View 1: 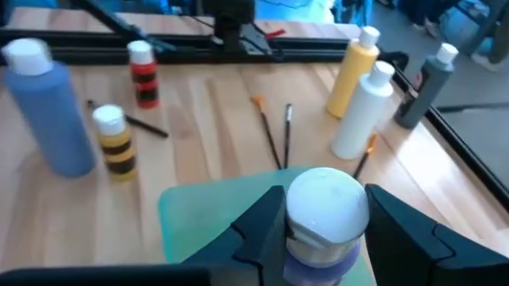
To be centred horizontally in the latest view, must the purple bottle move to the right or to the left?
right
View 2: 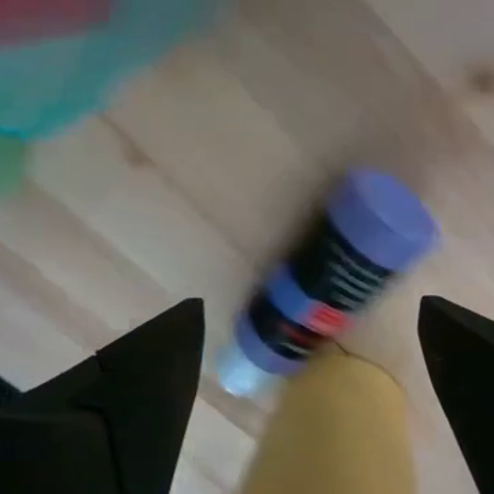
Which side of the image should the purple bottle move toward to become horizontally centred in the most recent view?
left
